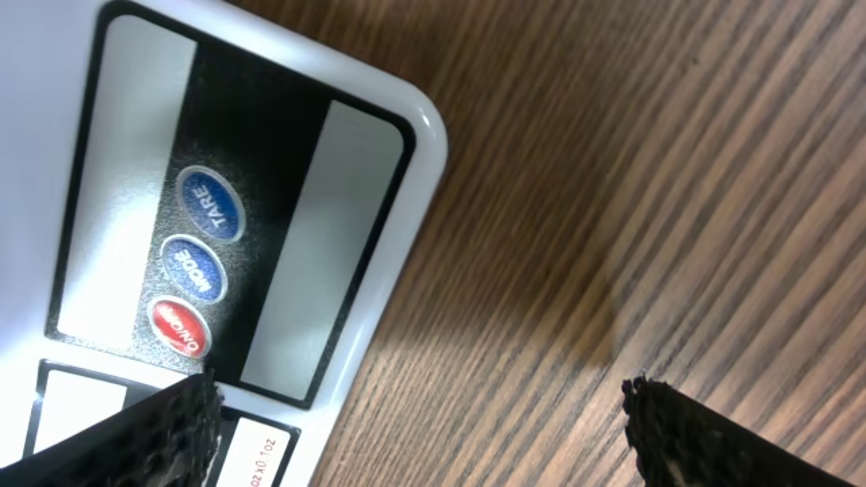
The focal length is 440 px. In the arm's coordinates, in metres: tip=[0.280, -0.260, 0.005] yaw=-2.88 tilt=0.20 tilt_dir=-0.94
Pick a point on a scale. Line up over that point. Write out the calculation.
Scale: at (223, 156)
Going straight down, the gripper lands at: (435, 363)
Error right in the image ≈ -0.037 m
Error up in the image ≈ 0.052 m
Image right, in the arm's axes = (cos(yaw), sin(yaw)) = (cos(-2.88), sin(-2.88)) = (-0.966, -0.259)
Image up, in the arm's axes = (-sin(yaw), cos(yaw)) = (0.259, -0.966)
Move = error right · image right + error up · image up = -0.037 · (-0.966, -0.259) + 0.052 · (0.259, -0.966) = (0.049, -0.041) m
New position = tip + move = (0.280, -0.260) + (0.049, -0.041) = (0.329, -0.301) m
Length of the move = √(0.049² + (-0.041)²) = 0.064 m
Lined up before moving (within 0.02 m)? 0.064 ≥ 0.02, so no
